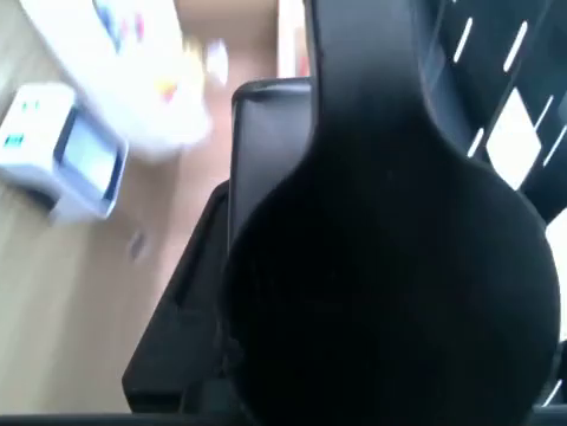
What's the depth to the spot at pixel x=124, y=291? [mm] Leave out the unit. 616
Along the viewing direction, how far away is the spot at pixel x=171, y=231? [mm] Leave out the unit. 728
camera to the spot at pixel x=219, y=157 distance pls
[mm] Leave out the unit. 831
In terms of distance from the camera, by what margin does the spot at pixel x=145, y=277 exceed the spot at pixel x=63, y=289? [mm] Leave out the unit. 218
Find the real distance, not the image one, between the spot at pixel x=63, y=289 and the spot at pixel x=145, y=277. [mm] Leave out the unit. 221
